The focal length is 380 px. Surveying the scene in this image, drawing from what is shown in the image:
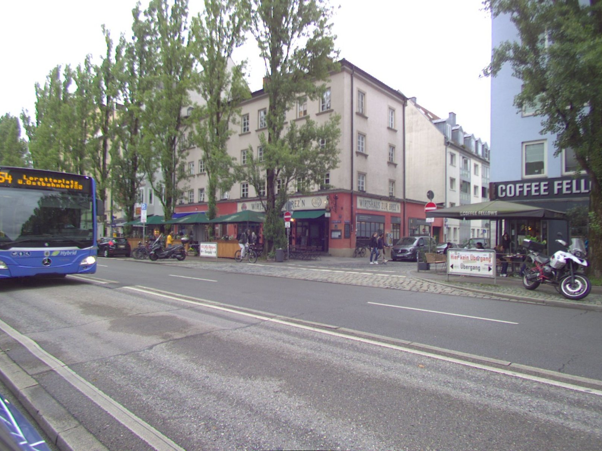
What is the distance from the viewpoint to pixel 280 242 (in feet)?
75.4

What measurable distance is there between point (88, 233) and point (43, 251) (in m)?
1.23

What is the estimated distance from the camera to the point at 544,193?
60.3 ft

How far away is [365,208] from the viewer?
28.8 metres

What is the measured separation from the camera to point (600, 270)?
1214 centimetres

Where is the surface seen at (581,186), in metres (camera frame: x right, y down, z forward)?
(13.08, -1.74, 17.32)

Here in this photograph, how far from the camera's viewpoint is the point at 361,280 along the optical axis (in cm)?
1292

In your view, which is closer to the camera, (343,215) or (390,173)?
(343,215)

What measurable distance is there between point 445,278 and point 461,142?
37995 mm

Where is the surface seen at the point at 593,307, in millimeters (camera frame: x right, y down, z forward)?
(6310, 1714, 8033)

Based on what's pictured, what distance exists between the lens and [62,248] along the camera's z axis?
1008cm

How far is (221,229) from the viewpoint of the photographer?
3669 cm

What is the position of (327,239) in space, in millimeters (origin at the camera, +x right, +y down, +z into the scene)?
(2000, 1022, 27588)

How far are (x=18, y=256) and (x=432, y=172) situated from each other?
128 ft

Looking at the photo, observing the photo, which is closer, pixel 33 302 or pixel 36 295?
pixel 33 302

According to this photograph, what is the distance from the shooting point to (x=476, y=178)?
48520 mm

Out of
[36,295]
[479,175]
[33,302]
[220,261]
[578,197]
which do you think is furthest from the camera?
[479,175]

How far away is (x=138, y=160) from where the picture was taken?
36343 millimetres

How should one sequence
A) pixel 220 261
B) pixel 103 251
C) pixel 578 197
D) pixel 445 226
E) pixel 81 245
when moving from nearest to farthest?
pixel 81 245
pixel 578 197
pixel 220 261
pixel 103 251
pixel 445 226

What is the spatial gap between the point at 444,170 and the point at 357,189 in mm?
16986

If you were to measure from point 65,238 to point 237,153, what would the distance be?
25.8 metres

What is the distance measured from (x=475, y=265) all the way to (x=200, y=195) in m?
32.4

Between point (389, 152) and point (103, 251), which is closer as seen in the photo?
point (103, 251)
